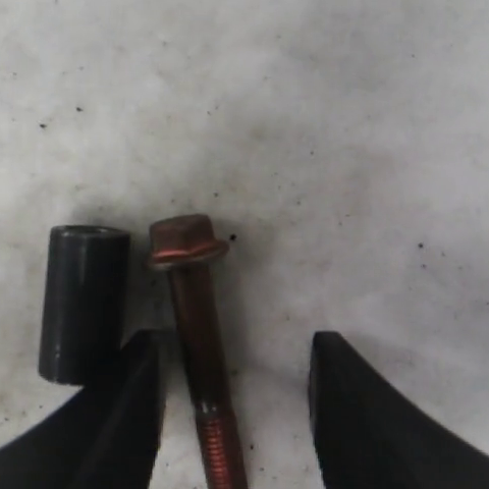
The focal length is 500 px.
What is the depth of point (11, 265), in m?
0.123
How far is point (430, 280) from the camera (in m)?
0.121
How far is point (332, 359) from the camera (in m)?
0.099
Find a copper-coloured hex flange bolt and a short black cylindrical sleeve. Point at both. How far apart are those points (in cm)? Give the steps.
Copper-coloured hex flange bolt: pixel (193, 306), depth ~ 11.3 cm
Short black cylindrical sleeve: pixel (86, 302), depth ~ 10.9 cm
Offset in the image plane ~ 2.3 cm
Depth offset = 11.3 - 10.9 = 0.4 cm
Straight-line distance = sqrt(offset in the image plane**2 + depth offset**2) = sqrt(2.3**2 + 0.4**2) = 2.3 cm
